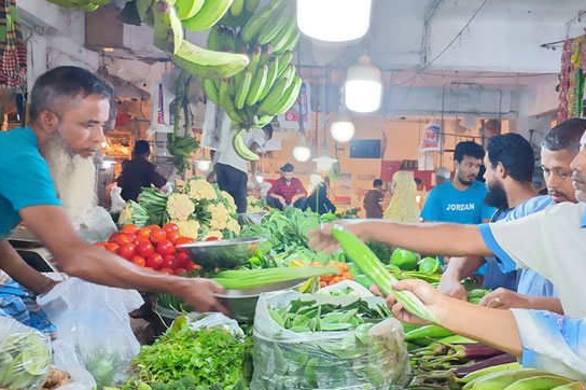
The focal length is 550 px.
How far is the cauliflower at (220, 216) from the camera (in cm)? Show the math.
Opposite edges: (219, 202), (219, 230)
Real size ≈ 21.2 cm
Size in pixels = 230 - 202 = 28 px
Distance from the camera = focal length * real size / size in pixels = 550 * 21.2 / 28 = 416.4 cm
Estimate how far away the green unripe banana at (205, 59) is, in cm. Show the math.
Opposite edges: (173, 53), (241, 70)
Real size ≈ 32.3 cm
Size in pixels = sqrt((241 - 173)^2 + (70 - 53)^2) = 70 px
Distance from the camera = focal length * real size / size in pixels = 550 * 32.3 / 70 = 253.8 cm
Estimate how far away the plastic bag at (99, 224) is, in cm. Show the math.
Opposite edges: (84, 239), (109, 213)
Real size ≈ 22.6 cm
Size in pixels = sqrt((109 - 84)^2 + (239 - 213)^2) = 36 px
Distance from the camera = focal length * real size / size in pixels = 550 * 22.6 / 36 = 345.3 cm
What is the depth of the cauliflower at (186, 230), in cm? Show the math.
Opposite edges: (171, 222), (199, 228)
Real size ≈ 20.1 cm
Size in pixels = sqrt((199 - 171)^2 + (228 - 222)^2) = 29 px
Distance from the camera = focal length * real size / size in pixels = 550 * 20.1 / 29 = 381.2 cm
